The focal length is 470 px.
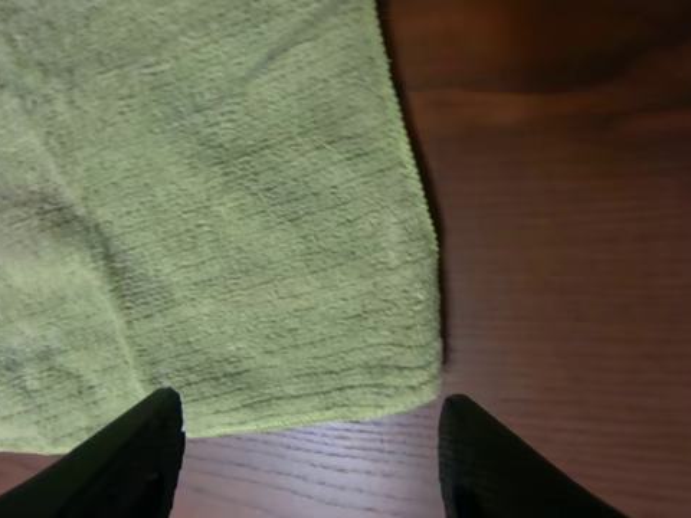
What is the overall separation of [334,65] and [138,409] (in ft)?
0.44

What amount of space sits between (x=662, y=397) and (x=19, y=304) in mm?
289

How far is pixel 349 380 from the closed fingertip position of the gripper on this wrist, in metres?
0.10

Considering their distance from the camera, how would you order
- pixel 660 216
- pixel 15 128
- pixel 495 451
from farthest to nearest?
pixel 15 128
pixel 660 216
pixel 495 451

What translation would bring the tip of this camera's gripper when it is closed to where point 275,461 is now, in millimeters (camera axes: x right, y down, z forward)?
(-26, 62, 127)

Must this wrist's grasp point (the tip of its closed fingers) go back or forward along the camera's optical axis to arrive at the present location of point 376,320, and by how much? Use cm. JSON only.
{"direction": "forward", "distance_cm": 9.5}

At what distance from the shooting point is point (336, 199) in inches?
7.20

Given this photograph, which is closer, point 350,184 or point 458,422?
point 458,422

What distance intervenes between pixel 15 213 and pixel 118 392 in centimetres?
10.0

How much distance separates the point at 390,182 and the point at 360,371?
0.255 ft

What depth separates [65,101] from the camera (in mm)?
192

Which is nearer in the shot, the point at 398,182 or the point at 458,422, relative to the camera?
the point at 458,422

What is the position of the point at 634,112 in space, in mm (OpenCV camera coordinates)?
(93, -47, 157)

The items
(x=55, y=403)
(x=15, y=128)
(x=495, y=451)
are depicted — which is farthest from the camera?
(x=55, y=403)

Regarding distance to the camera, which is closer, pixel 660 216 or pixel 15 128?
pixel 660 216

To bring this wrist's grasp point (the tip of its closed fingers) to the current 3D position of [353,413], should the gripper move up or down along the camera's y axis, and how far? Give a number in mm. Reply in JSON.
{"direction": "down", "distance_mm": 30}

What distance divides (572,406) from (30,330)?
0.838 ft

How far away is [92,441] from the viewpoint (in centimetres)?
6.7

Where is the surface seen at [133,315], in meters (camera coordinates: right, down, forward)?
(-0.100, 0.027, 0.212)

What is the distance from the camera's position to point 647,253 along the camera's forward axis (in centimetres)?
16.8

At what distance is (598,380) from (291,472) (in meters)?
0.14

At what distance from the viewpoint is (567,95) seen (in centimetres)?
15.9

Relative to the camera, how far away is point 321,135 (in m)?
0.18

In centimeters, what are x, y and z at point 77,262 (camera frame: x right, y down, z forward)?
(-12.6, 0.2, 21.0)

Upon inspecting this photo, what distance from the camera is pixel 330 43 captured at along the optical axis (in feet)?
0.55

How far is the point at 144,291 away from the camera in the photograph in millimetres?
209

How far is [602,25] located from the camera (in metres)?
0.15
